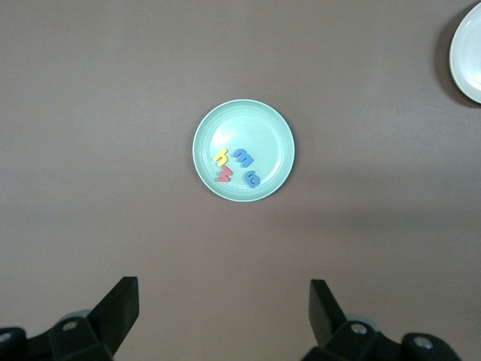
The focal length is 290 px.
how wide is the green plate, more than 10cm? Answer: Yes.
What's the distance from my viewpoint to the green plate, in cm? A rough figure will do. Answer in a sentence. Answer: Looking through the camera, the green plate is about 58cm away.
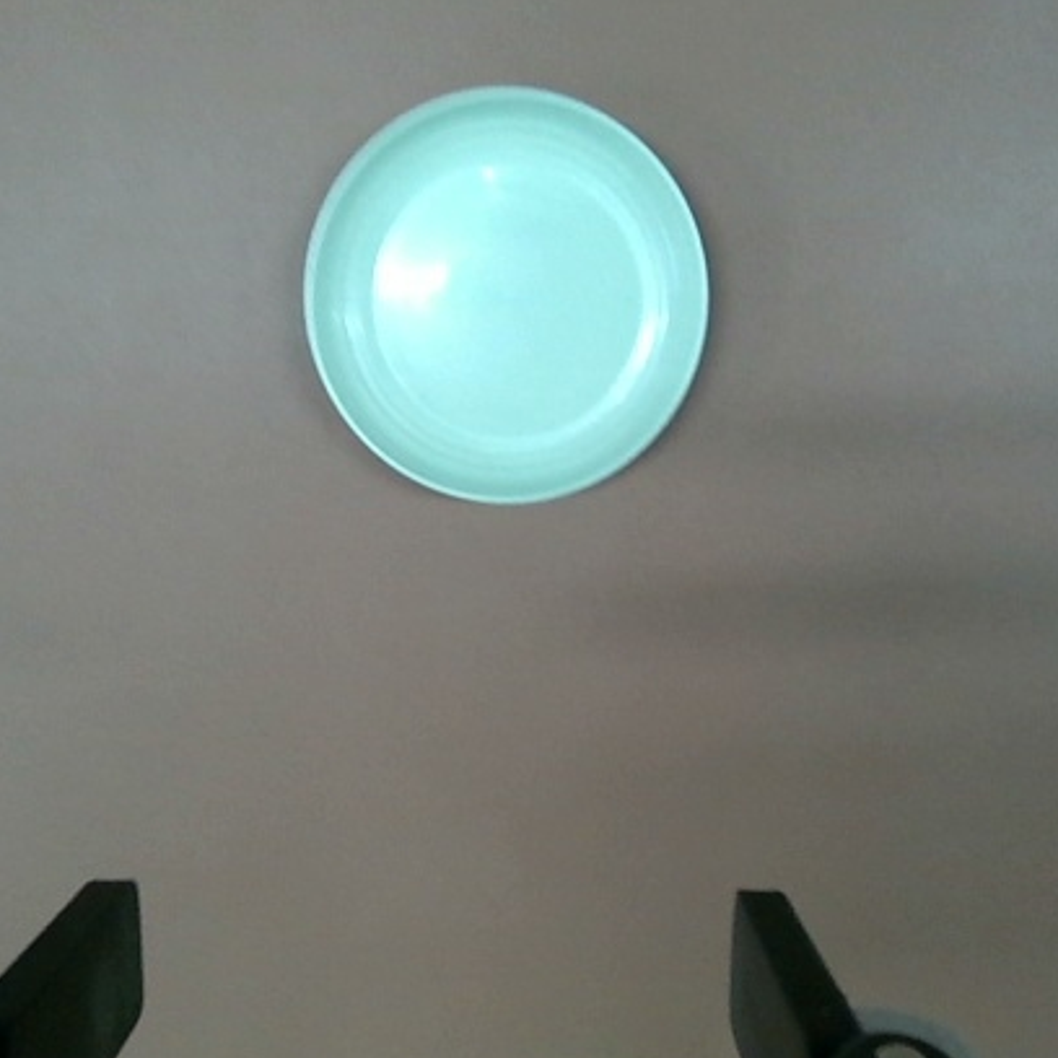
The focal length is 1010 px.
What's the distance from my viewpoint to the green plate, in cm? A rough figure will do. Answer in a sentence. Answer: Looking through the camera, the green plate is about 52cm away.
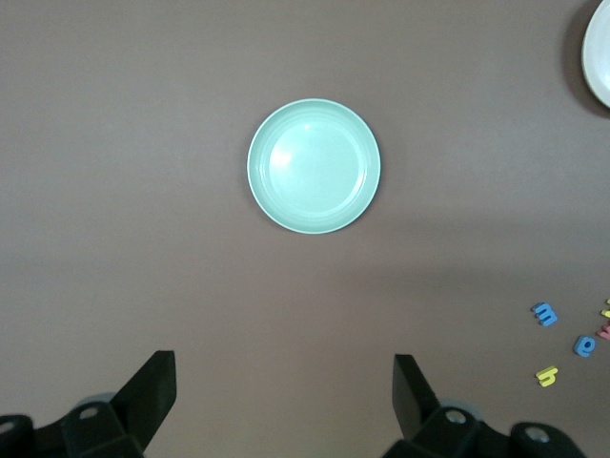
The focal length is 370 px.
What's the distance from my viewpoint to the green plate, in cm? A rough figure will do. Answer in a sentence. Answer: Looking through the camera, the green plate is about 57cm away.
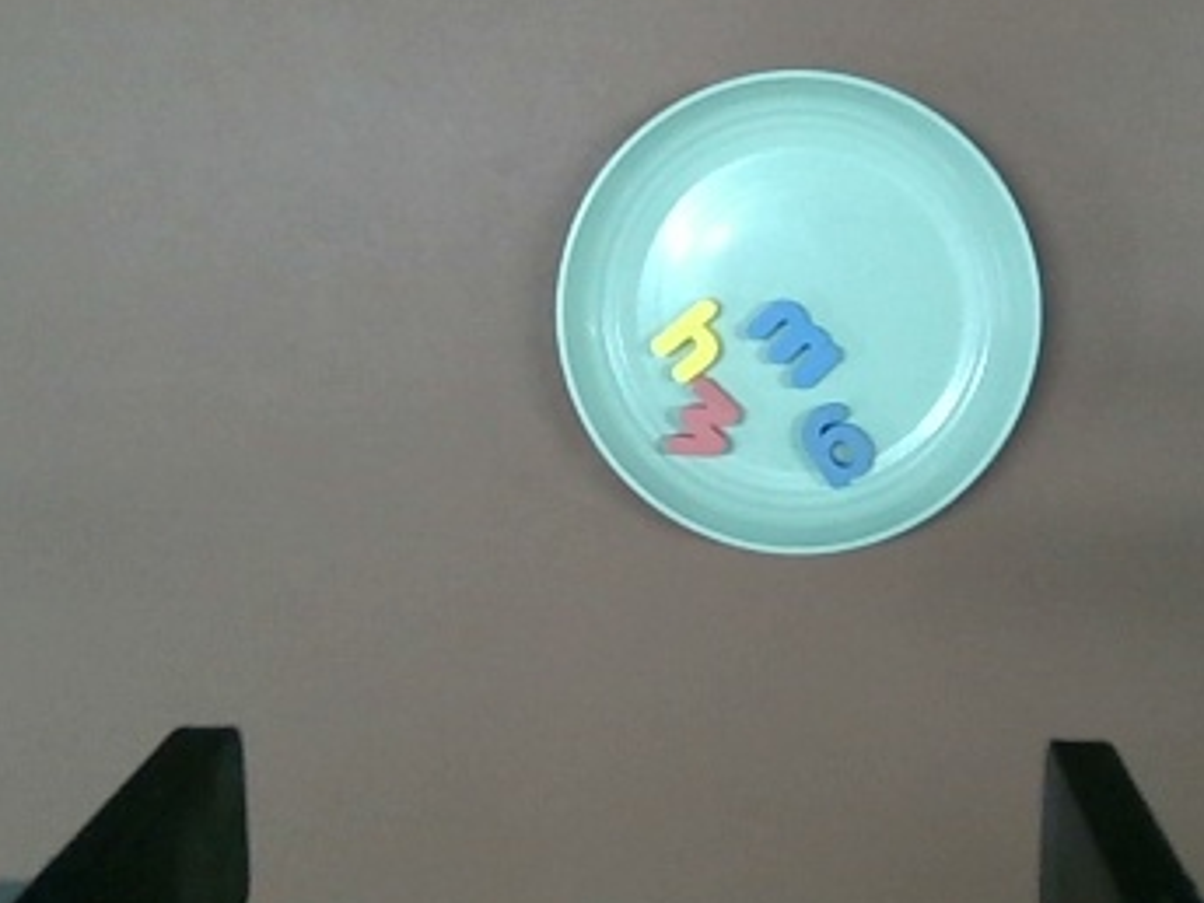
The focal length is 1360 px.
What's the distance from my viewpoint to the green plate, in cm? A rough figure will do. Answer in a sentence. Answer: Looking through the camera, the green plate is about 58cm away.
